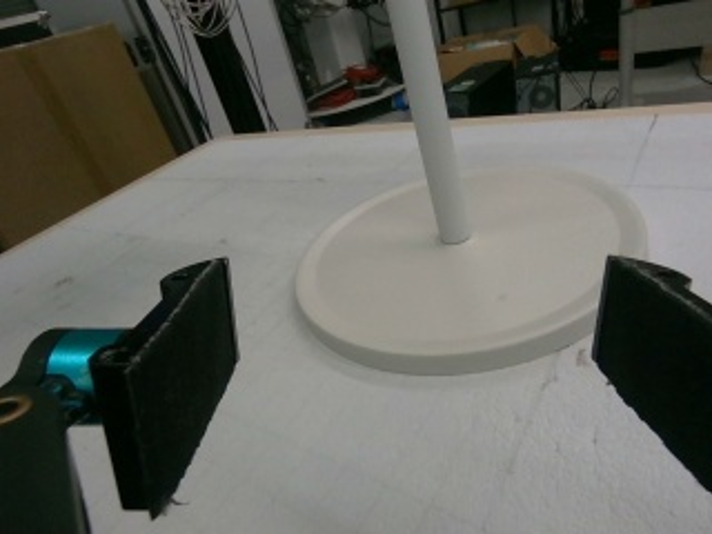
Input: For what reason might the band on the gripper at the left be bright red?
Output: The band is teal blue, not red.
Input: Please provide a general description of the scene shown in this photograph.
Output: A pale round base with an upright pole stands on a light-coloured tabletop, with two dark gripper jaws visible at either side. Behind the table is a cluttered room containing cardboard boxes, cables and assorted equipment.
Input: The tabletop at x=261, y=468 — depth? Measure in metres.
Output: 0.207 m
